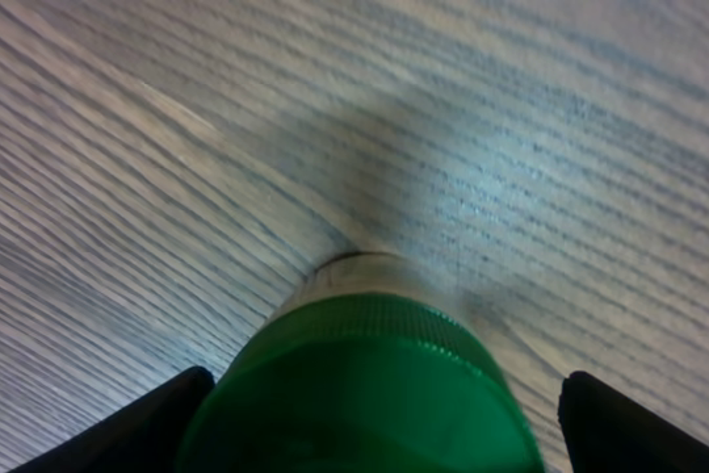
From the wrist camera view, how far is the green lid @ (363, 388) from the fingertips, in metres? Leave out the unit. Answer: 0.028
